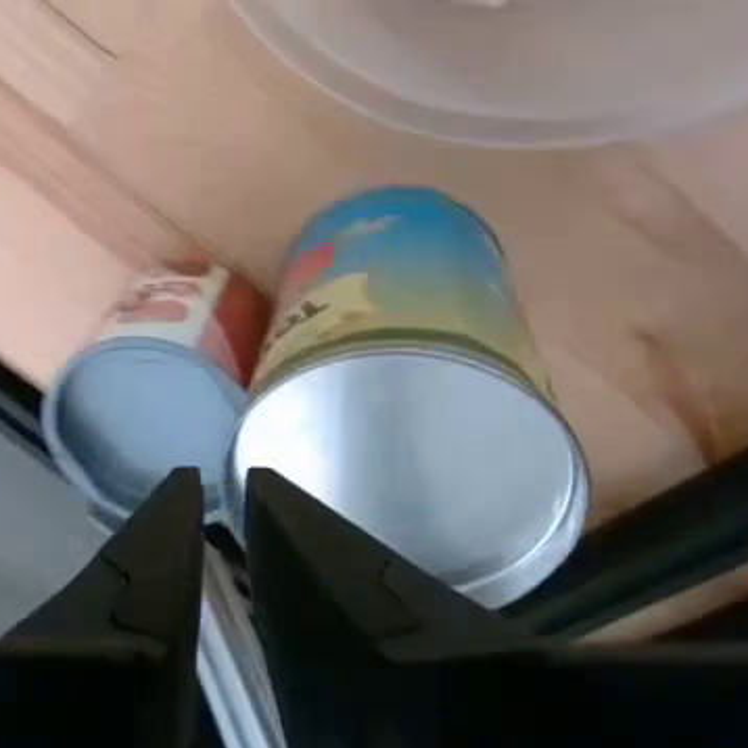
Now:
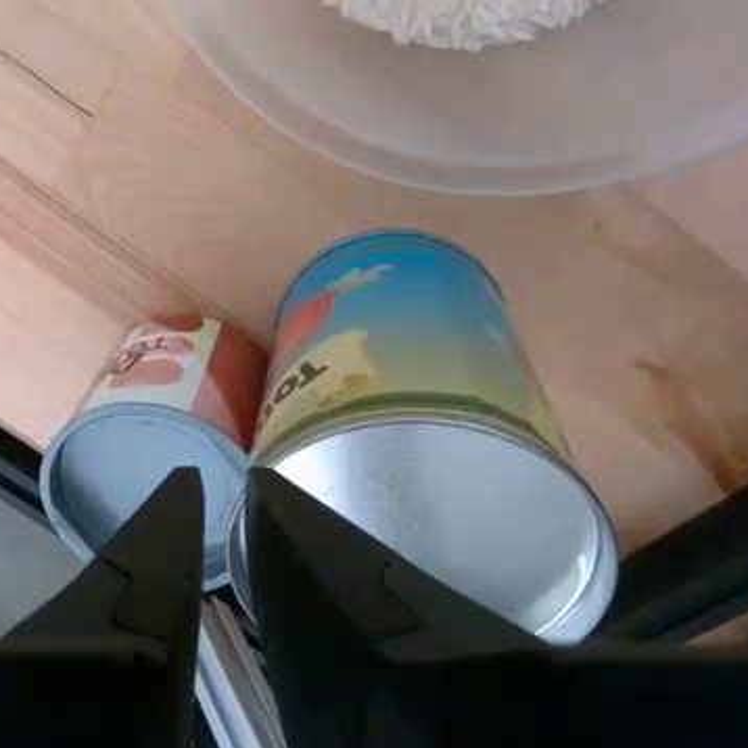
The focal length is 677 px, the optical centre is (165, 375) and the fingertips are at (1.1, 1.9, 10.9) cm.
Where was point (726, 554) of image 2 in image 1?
[701, 521]
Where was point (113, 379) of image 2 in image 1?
[120, 316]
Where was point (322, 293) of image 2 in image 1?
[328, 241]
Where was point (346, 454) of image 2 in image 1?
[338, 386]
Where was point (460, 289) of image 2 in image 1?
[463, 242]
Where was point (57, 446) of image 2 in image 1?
[62, 378]
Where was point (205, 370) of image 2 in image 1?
[210, 312]
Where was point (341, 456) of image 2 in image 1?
[333, 388]
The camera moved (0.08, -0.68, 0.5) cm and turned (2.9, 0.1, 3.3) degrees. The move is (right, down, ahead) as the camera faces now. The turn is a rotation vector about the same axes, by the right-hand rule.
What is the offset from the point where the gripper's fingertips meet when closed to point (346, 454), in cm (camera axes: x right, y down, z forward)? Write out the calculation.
Same point in image 1: (338, 386)
Lens distortion: small
Corrected for the turn = (338, 386) rotated by (-2.9, -0.1, -3.3) degrees = (338, 410)
Shift in y = 410 - 454 = -44 px
Pixels from centre = 410 - 375 = 35 px
Depth = (focal length · move down - pixels from centre · move ahead) / shift = (677 · (-0.68) - 35 · 0.5) / (-44) = (-460.36 - 17.5) / (-44) = -477.86 / (-44) = 10.9 cm
Right of the camera = (x - centre x) · depth / focal length = (346 - 165) · 10.9 / 677 = 2.9 cm
Down from the camera = (y - centre y) · depth / focal length = (454 - 375) · 10.9 / 677 = 1.3 cm
From the fingertips = (right, down, depth) - fingertips = (2.9, 1.3, 10.9) - (1.1, 1.9, 10.9) = (1.8, -0.6, 0.0) cm
Is that point where the fingertips would close? yes
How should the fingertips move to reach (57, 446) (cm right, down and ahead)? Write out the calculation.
Same point in image 1: (62, 378)
Lens distortion: small
Corrected for the turn = (62, 378) rotated by (-2.9, -0.1, -3.3) degrees = (62, 418)
Shift in y = 418 - 446 = -28 px
Pixels from centre = 418 - 375 = 43 px
Depth = (focal length · move down - pixels from centre · move ahead) / shift = (677 · (-0.68) - 43 · 0.5) / (-28) = (-460.36 - 21.5) / (-28) = -481.86 / (-28) = 17.2 cm
Right of the camera = (x - centre x) · depth / focal length = (57 - 165) · 17.2 / 677 = -2.7 cm
Down from the camera = (y - centre y) · depth / focal length = (446 - 375) · 17.2 / 677 = 1.8 cm
From the fingertips = (right, down, depth) - fingertips = (-2.7, 1.8, 17.2) - (1.1, 1.9, 10.9) = (-3.8, -0.1, 6.3) cm
Is that point where the fingertips would close? no
